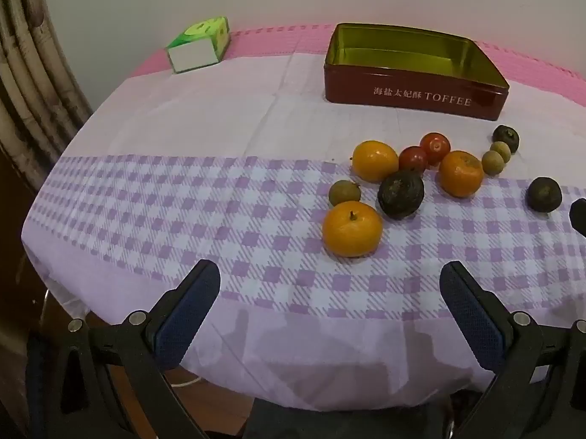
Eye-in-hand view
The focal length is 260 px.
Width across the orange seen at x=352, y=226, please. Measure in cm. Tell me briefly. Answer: The width of the orange seen at x=352, y=226 is 4.1 centimetres.
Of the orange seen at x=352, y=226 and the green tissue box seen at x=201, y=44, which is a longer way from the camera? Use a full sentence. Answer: For the orange seen at x=352, y=226 versus the green tissue box seen at x=201, y=44, the deeper object is the green tissue box.
